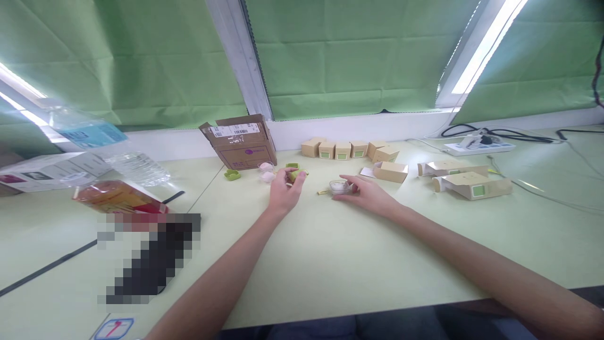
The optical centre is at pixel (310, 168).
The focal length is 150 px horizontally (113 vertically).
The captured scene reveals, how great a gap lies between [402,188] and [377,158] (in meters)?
0.152

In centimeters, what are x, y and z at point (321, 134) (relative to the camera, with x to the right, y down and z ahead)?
(4.8, -19.2, 64.6)

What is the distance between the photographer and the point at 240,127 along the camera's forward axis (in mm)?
435

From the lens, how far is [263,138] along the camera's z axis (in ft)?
1.490

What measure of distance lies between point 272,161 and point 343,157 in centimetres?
25.5

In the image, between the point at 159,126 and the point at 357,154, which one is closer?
the point at 357,154

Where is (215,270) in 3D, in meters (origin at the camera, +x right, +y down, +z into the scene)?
(-0.135, 0.193, 0.216)

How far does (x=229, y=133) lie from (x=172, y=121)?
1.397ft

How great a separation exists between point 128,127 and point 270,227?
859mm

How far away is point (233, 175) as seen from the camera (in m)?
0.475

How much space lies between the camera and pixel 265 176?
0.447 m

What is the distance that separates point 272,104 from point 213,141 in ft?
1.054

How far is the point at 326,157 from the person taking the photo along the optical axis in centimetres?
56.9

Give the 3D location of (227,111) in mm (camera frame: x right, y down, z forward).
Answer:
(-348, -318, 633)

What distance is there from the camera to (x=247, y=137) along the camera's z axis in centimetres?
44.9

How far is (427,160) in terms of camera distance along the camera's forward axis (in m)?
0.534

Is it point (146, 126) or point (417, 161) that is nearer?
point (417, 161)

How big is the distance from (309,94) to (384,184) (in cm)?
53.3

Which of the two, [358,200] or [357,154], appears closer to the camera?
[358,200]

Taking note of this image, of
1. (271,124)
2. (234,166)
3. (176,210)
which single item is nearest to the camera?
(176,210)

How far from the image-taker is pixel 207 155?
25.45 inches

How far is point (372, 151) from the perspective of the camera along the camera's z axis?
0.533 m

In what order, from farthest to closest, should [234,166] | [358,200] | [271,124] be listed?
[271,124] → [234,166] → [358,200]
